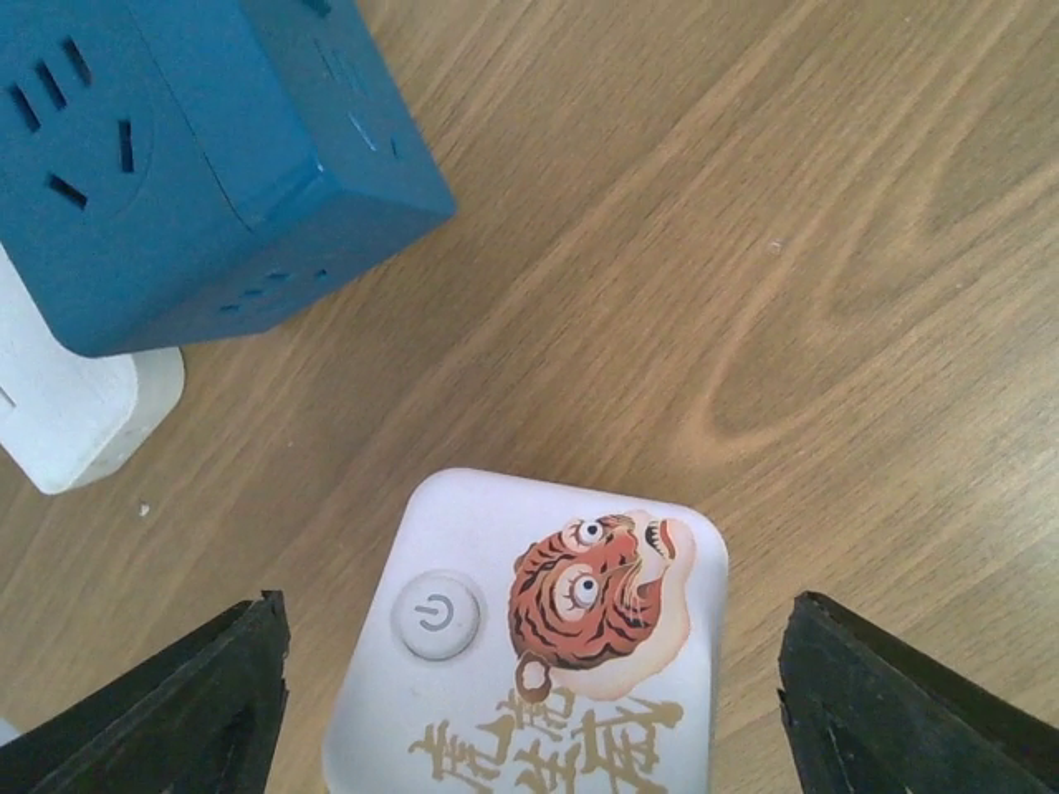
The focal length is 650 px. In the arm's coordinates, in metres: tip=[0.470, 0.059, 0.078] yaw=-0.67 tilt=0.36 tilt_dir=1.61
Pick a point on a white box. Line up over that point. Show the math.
White box: at (527, 662)
Going straight down, the gripper lands at: (540, 619)
Gap right in the picture ≈ -0.001 m
Gap up in the picture ≈ -0.006 m
Picture right, in the arm's axes = (cos(yaw), sin(yaw)) = (cos(-0.67), sin(-0.67)) = (0.784, -0.621)
Picture up, in the arm's axes = (-sin(yaw), cos(yaw)) = (0.621, 0.784)
Move = gap right × picture right + gap up × picture up = -0.001 × (0.784, -0.621) + (-0.006) × (0.621, 0.784) = (-0.005, -0.004) m
Target = tip + move = (0.470, 0.059) + (-0.005, -0.004) = (0.465, 0.055) m
Length of the move = √((-0.005)² + (-0.004)²) = 0.006 m
Already lined up (within 0.02 m)? 0.006 < 0.02, so yes
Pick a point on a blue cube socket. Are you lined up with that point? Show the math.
Blue cube socket: at (199, 149)
Going straight down, the gripper lands at: (540, 619)
Gap right in the picture ≈ -0.049 m
Gap up in the picture ≈ 0.071 m
Picture right, in the arm's axes = (cos(yaw), sin(yaw)) = (cos(-0.67), sin(-0.67)) = (0.784, -0.621)
Picture up, in the arm's axes = (-sin(yaw), cos(yaw)) = (0.621, 0.784)
Move = gap right × picture right + gap up × picture up = -0.049 × (0.784, -0.621) + 0.071 × (0.621, 0.784) = (0.006, 0.086) m
Target = tip + move = (0.470, 0.059) + (0.006, 0.086) = (0.476, 0.145) m
Length of the move = √(0.006² + 0.086²) = 0.086 m
Lined up (within 0.02 m)? 0.086 ≥ 0.02, so no
